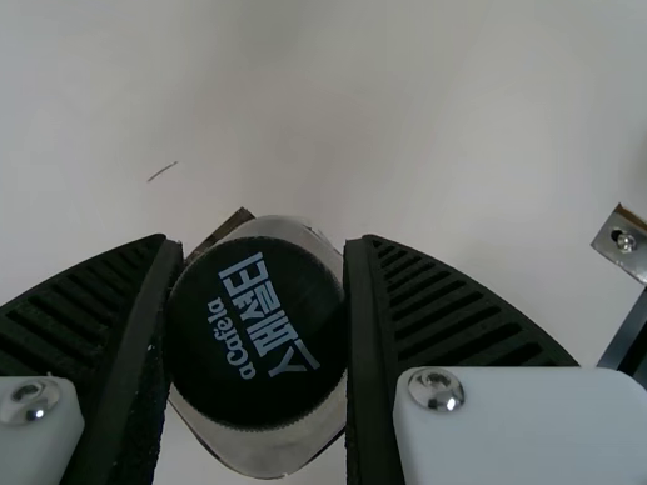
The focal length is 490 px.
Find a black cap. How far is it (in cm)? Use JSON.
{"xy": [254, 329], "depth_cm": 10.0}
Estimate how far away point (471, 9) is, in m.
0.376
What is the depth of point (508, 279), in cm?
30.2
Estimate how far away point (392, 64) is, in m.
0.357
